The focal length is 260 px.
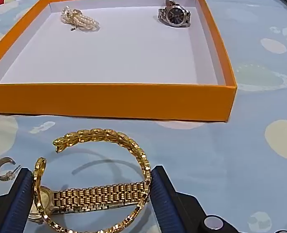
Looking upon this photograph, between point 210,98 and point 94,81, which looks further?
point 94,81

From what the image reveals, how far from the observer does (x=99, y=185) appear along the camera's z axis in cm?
15.0

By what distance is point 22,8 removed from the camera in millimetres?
353

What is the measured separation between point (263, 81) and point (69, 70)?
176 mm

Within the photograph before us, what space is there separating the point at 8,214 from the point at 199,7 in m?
0.290

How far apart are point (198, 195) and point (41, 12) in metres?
0.290

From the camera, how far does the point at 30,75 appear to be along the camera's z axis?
229 millimetres

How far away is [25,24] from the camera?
0.265 metres

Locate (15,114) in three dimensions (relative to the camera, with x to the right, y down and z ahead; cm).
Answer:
(-10.3, -0.1, 19.2)

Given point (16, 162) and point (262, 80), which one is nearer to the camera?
point (16, 162)

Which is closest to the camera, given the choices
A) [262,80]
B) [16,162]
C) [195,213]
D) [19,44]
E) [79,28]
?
[195,213]

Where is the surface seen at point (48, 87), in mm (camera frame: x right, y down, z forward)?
(-64, -20, 166)

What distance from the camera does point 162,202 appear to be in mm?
100

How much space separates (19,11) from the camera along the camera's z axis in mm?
346

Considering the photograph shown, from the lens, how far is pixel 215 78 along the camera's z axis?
0.213 m

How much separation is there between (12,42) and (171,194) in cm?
23.4

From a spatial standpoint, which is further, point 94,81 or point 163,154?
point 94,81

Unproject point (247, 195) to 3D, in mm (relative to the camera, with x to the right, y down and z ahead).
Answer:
(64, 46, 141)

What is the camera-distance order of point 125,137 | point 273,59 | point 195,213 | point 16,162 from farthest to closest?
1. point 273,59
2. point 16,162
3. point 125,137
4. point 195,213

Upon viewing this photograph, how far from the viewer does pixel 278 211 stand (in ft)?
0.431

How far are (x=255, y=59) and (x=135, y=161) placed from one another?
158 millimetres

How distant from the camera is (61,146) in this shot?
13.1cm

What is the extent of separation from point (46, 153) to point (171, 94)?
92 millimetres
